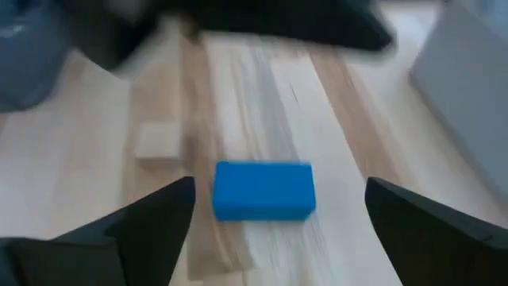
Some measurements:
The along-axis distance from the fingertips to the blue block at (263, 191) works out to 35 millimeters.
